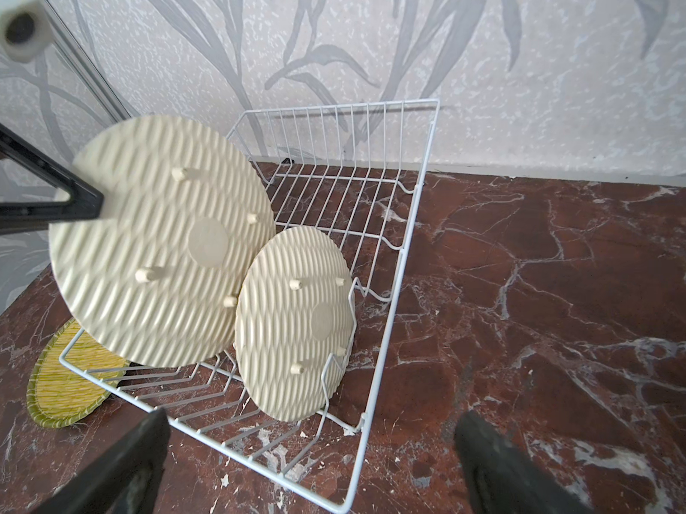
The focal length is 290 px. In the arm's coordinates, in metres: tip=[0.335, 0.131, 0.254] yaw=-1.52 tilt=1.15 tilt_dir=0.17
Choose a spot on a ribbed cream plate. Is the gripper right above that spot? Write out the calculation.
Ribbed cream plate: pixel (151, 266)
Spot straight below the gripper: (360, 466)
Offset right in the picture ≈ -0.115 m
Offset up in the picture ≈ 0.095 m
Picture right, in the arm's axes = (cos(yaw), sin(yaw)) = (cos(-1.52), sin(-1.52)) = (0.051, -0.999)
Picture up, in the arm's axes = (-sin(yaw), cos(yaw)) = (0.999, 0.051)
Move = offset right × picture right + offset up × picture up = -0.115 × (0.051, -0.999) + 0.095 × (0.999, 0.051) = (0.089, 0.120) m
New position = tip + move = (0.335, 0.131) + (0.089, 0.120) = (0.424, 0.251) m
Distance to move = √(0.089² + 0.120²) = 0.149 m
Lined up (within 0.02 m)? 0.149 ≥ 0.02, so no
